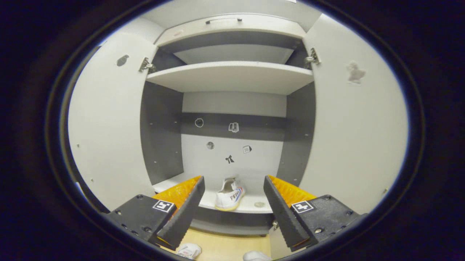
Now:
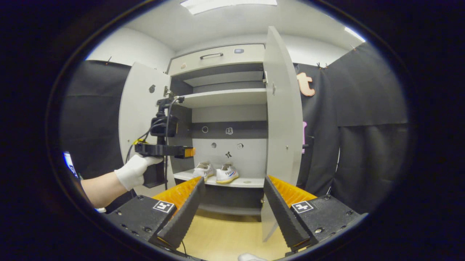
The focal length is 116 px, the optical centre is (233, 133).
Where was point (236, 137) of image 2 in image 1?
[242, 137]
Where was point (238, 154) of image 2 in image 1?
[244, 161]
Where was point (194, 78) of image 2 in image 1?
[191, 50]
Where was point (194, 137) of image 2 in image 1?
[183, 132]
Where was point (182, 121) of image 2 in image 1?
[168, 110]
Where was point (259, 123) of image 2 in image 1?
[276, 120]
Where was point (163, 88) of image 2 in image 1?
[140, 61]
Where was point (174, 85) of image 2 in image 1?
[159, 59]
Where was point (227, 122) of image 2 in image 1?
[232, 115]
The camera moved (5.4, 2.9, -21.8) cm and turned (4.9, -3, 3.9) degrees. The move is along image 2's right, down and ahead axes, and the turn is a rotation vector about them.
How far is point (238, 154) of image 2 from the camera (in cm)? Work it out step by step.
Match in image 1: (244, 161)
Lens distortion: too large to triangulate
Depth ≈ 73.1 cm
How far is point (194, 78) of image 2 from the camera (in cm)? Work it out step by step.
Match in image 1: (191, 50)
Lens distortion: too large to triangulate
Depth ≈ 58.4 cm
